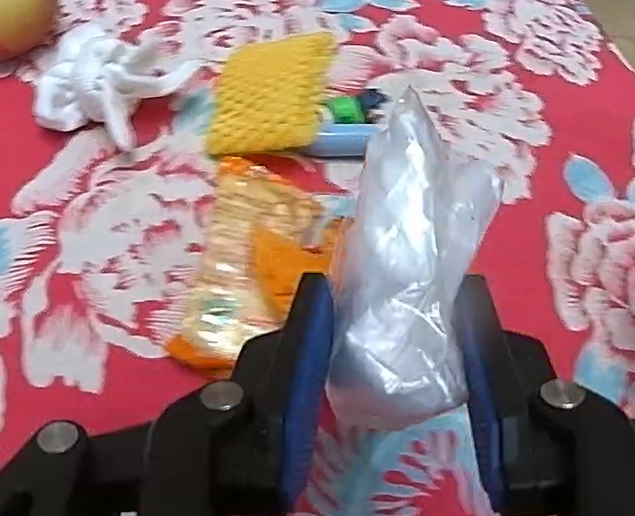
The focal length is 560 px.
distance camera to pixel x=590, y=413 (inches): 2.9
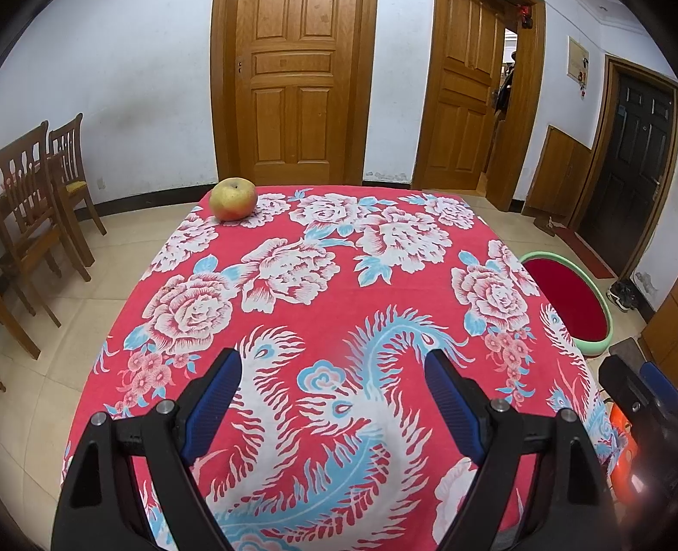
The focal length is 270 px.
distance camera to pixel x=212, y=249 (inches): 13.0
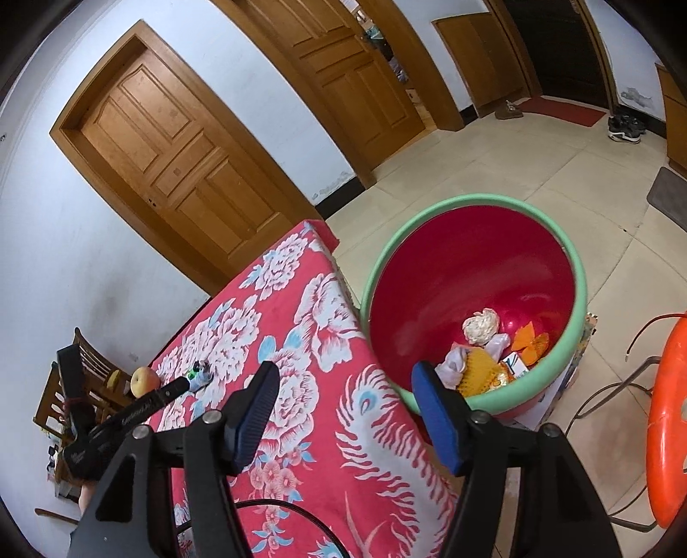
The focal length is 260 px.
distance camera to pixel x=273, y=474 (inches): 7.3
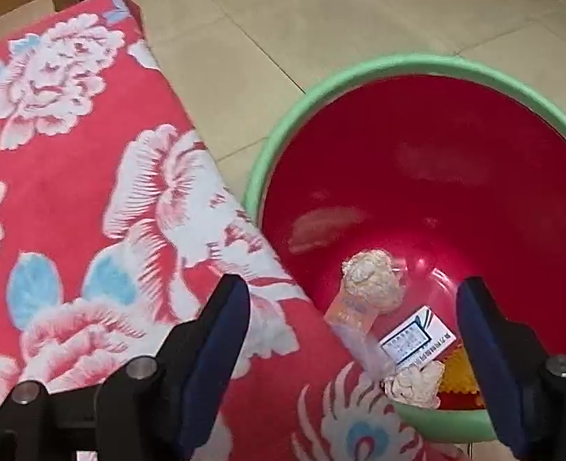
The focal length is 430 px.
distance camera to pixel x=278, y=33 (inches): 45.8
